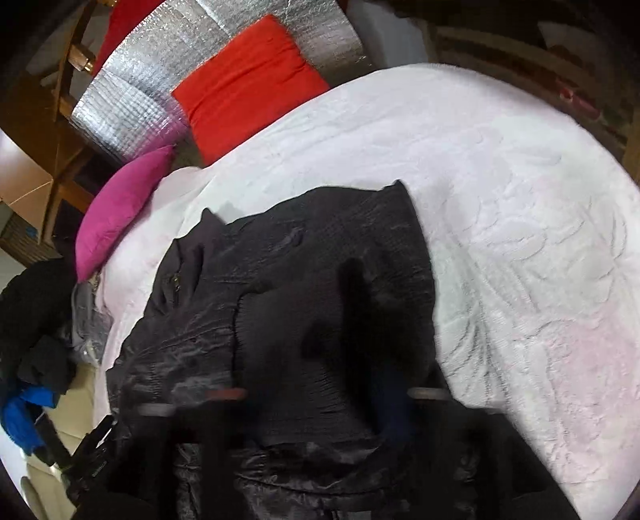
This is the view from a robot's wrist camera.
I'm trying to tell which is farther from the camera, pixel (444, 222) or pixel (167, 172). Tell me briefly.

Pixel (167, 172) is the more distant one.

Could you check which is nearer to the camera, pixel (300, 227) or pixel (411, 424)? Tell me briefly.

That would be pixel (411, 424).

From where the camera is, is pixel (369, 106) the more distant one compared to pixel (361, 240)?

Yes.

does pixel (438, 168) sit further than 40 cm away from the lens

No.

